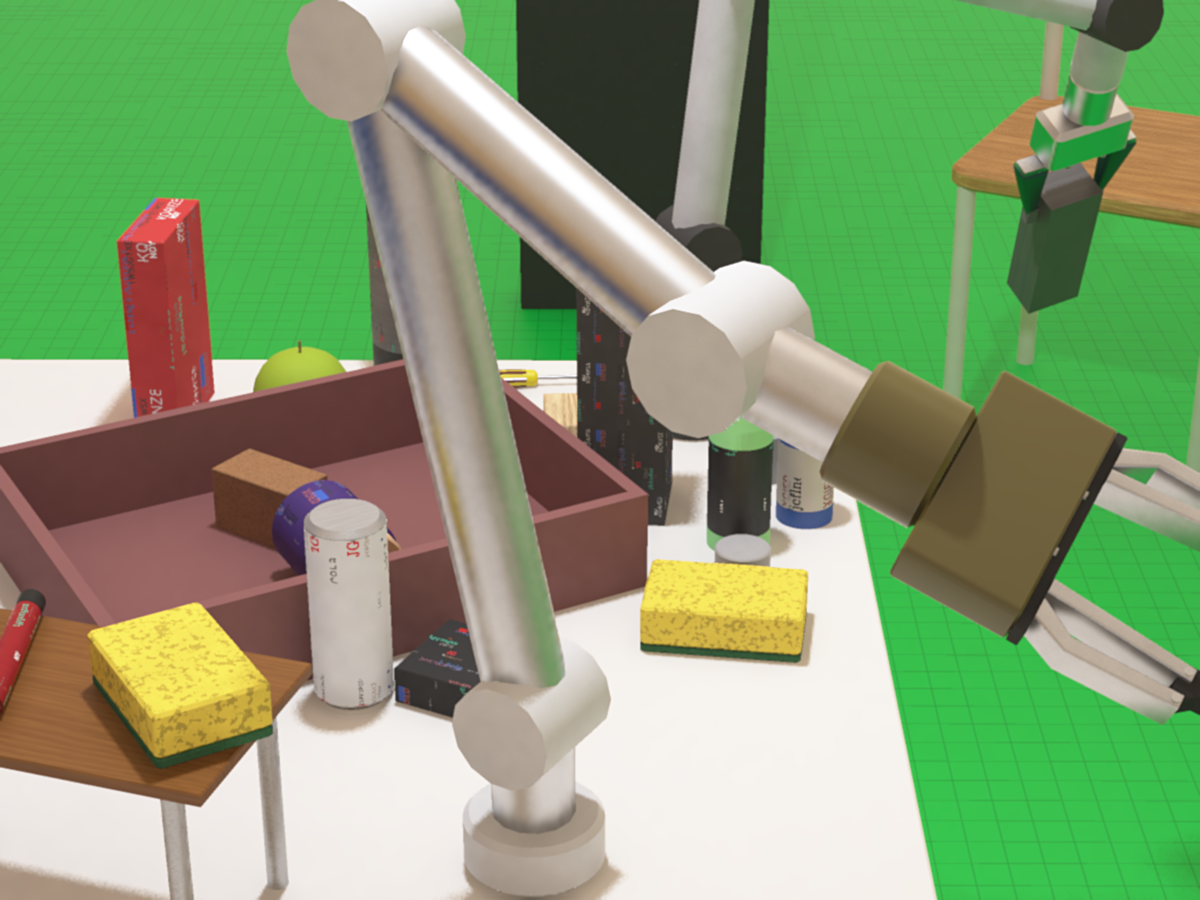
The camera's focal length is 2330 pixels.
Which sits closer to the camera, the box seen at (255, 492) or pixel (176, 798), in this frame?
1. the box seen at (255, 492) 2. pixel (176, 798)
2. pixel (176, 798)
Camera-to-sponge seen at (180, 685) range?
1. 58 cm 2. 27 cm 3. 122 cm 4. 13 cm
3. 122 cm
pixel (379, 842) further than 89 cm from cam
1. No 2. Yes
2. Yes
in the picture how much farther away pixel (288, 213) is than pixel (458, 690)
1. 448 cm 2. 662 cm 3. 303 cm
3. 303 cm
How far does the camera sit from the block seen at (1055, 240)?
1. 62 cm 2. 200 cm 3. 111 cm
2. 200 cm
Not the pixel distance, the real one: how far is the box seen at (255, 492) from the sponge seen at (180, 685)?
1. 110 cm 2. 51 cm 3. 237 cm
2. 51 cm
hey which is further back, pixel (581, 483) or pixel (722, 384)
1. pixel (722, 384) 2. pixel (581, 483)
2. pixel (581, 483)
